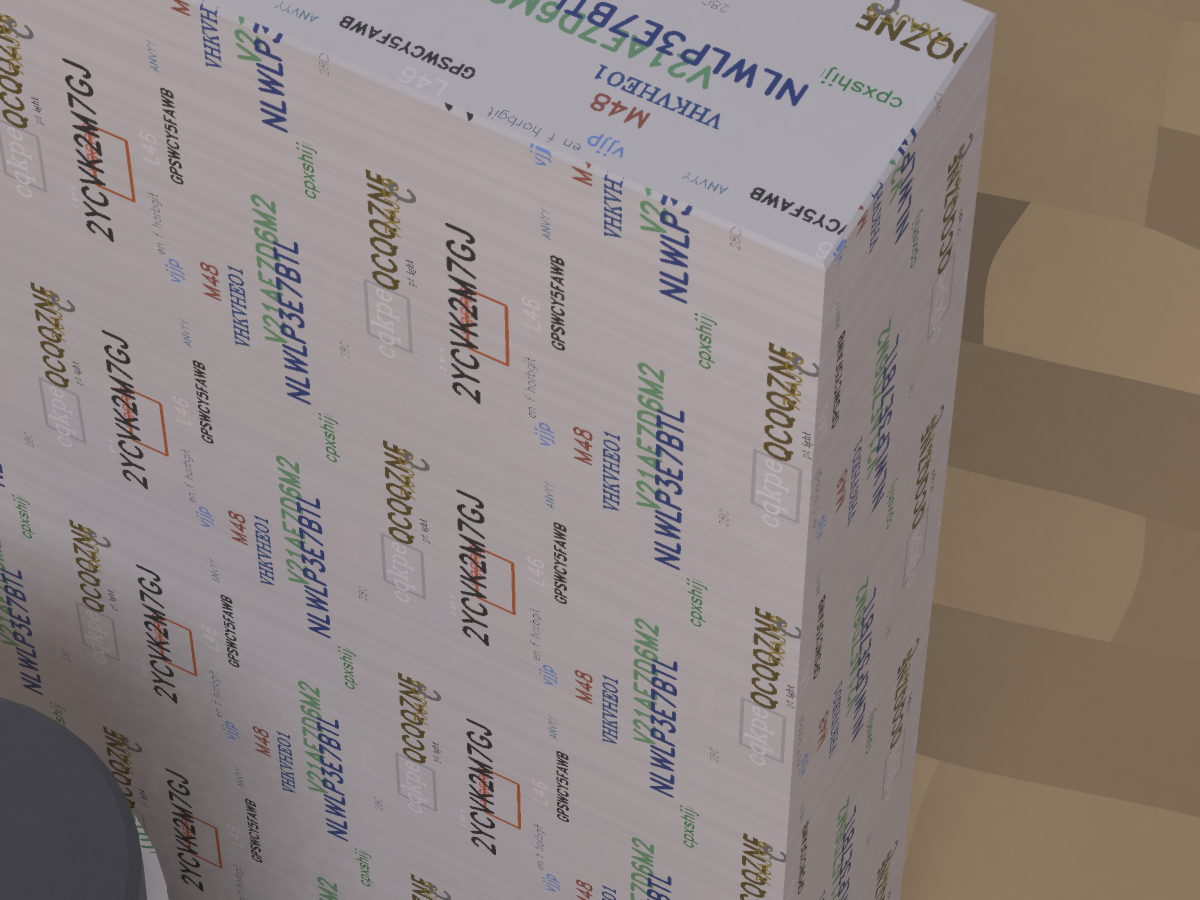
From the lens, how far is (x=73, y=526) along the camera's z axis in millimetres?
781

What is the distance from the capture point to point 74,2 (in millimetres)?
659

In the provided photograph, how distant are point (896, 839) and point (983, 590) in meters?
0.118

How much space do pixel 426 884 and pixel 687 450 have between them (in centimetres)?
17.6

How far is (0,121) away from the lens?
69.4cm

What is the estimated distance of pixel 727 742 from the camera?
722mm

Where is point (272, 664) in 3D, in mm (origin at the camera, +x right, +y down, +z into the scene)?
(-58, 38, 781)

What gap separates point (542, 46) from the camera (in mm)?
638

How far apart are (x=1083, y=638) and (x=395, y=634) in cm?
21.6

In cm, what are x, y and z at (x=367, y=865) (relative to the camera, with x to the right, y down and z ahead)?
(-4.3, 7.7, 82.1)

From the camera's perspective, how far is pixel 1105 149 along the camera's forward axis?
99.8 centimetres

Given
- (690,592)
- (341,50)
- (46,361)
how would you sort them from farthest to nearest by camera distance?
(46,361), (690,592), (341,50)

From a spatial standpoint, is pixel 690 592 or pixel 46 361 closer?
pixel 690 592

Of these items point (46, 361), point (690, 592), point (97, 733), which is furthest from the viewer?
point (97, 733)

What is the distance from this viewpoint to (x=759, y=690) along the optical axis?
705 mm

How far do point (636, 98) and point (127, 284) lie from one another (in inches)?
4.55

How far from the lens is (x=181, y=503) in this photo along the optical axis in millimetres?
755

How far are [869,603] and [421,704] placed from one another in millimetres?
89

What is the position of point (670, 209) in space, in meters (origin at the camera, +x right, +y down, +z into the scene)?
(0.010, -0.034, 0.622)

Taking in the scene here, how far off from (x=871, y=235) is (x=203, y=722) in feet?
0.749

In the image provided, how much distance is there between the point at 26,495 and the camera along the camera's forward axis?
781 mm

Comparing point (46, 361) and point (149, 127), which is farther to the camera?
point (46, 361)

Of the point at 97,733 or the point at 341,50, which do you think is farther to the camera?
the point at 97,733
